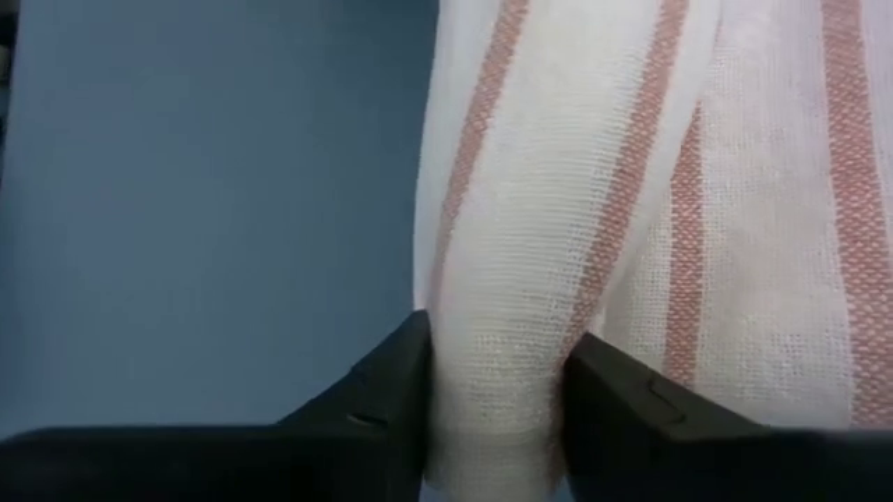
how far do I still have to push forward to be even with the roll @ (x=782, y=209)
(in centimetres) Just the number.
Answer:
0.7
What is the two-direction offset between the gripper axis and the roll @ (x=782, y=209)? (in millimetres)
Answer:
right 68 and up 28
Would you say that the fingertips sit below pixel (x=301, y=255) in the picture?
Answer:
yes
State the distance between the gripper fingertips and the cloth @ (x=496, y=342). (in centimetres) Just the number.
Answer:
2.8
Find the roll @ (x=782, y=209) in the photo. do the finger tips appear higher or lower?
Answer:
lower
